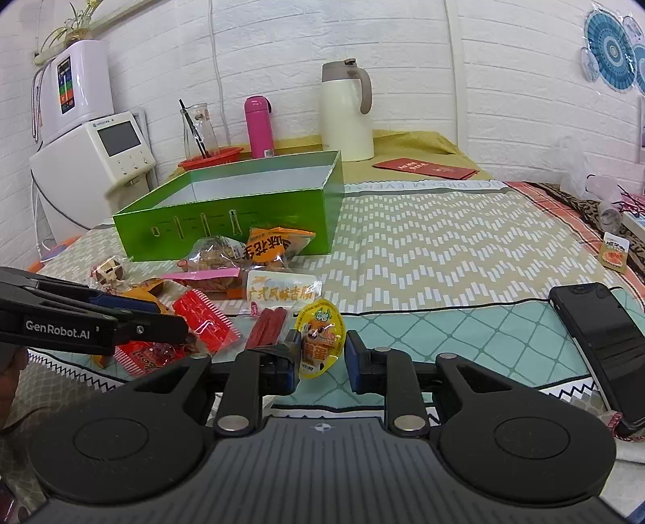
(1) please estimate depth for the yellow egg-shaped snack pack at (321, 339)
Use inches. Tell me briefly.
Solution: The camera sees the yellow egg-shaped snack pack at (321, 339) at a depth of 5.5 inches.
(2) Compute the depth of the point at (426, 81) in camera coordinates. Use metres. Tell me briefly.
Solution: In camera coordinates, the point at (426, 81) has a depth of 0.685 metres.
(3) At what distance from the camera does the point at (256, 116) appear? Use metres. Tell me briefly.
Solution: The range from the camera to the point at (256, 116) is 0.704 metres.
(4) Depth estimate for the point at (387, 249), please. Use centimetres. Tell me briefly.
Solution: The range from the camera to the point at (387, 249) is 29.9 centimetres.
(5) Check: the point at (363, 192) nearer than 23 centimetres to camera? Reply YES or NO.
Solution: NO.
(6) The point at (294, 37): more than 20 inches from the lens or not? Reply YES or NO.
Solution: YES.
